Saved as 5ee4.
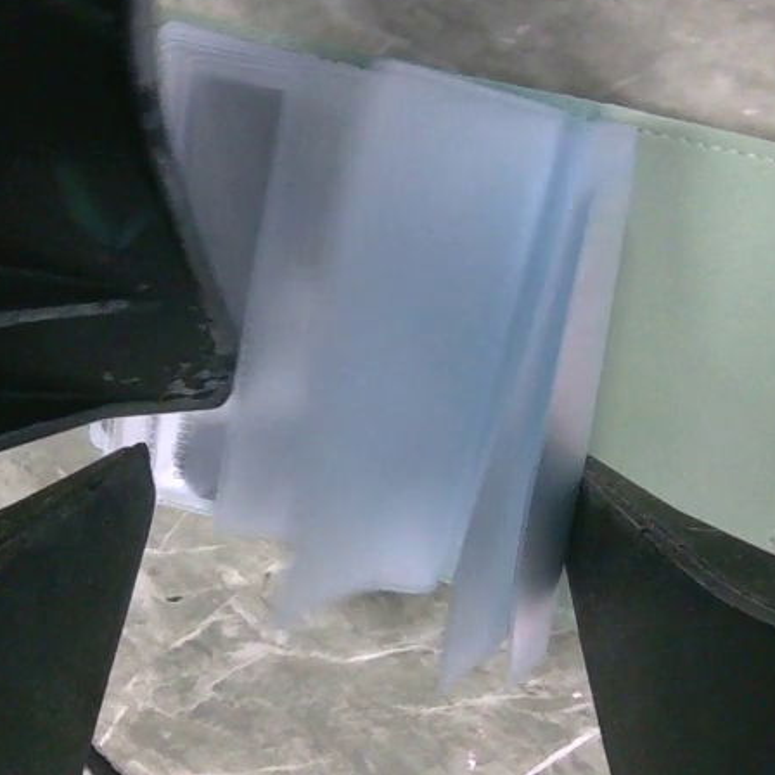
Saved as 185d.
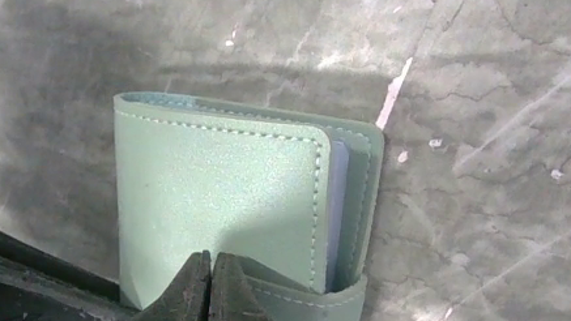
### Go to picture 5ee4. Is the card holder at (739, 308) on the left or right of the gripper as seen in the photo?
right

